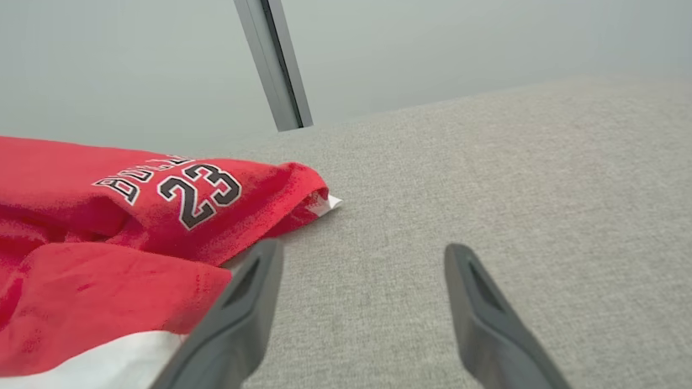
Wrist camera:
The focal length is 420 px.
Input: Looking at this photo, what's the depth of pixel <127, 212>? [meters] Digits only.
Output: 0.200
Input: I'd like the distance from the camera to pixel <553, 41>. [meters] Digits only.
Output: 0.624
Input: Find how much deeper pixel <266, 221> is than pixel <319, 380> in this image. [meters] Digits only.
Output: 0.069
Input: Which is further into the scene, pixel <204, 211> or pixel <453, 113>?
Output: pixel <453, 113>
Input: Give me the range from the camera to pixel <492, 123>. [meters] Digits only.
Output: 0.334
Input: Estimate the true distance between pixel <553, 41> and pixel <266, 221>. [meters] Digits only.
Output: 0.587
